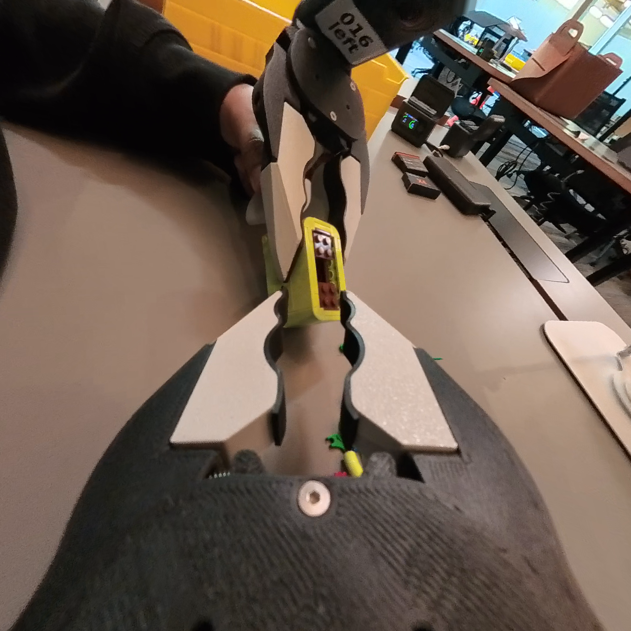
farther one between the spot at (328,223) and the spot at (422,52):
spot at (422,52)
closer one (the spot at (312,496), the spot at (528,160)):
spot at (312,496)
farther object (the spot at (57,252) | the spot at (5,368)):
spot at (57,252)
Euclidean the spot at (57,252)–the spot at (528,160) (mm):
3209
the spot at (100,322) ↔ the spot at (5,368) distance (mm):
42
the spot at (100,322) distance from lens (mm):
156
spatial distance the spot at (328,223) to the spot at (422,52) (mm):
6202
